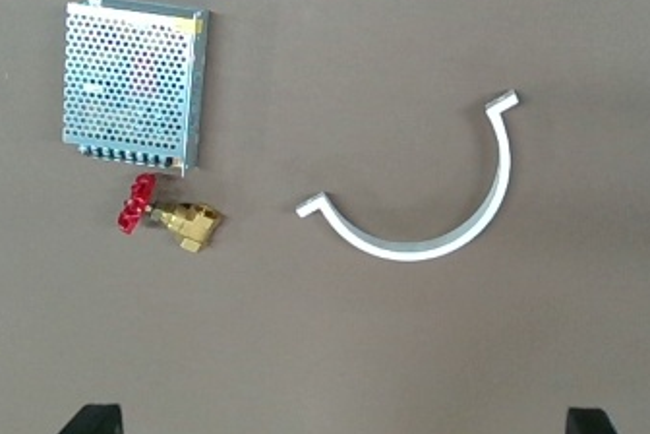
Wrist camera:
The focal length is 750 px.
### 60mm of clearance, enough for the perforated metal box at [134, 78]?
no

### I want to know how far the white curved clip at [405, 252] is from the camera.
61.6cm

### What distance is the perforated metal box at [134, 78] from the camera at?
57.7cm

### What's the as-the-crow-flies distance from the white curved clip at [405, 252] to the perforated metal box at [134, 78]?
25.4cm

